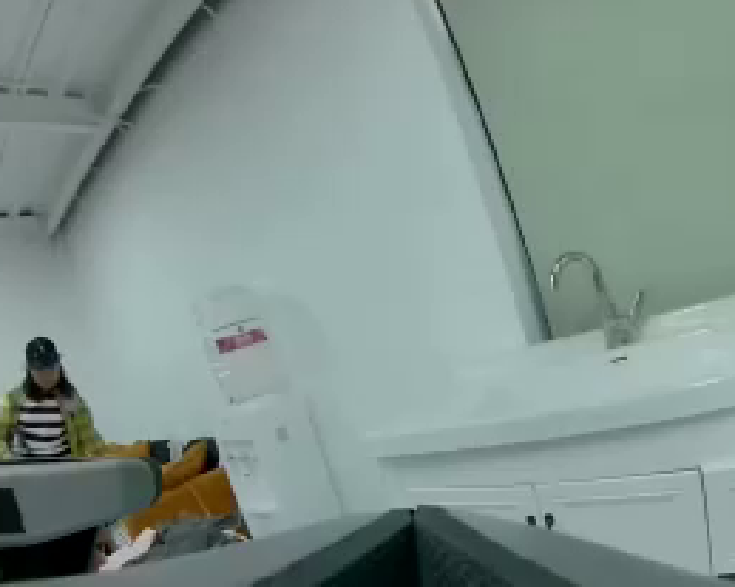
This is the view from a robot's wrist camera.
Along the camera's viewing axis, the tap at <622, 327> is 0.96 m out.
The distance between the lens and the spot at <483, 330> is 1.27 m.
Comparing the spot at <146, 421> and the spot at <537, 406>, the more distant object is the spot at <146, 421>.
In this image, the depth of the spot at <242, 191> is roughly 1.92 m.
Relative to the camera, the spot at <568, 52> sits at a depth of 1.14 m.
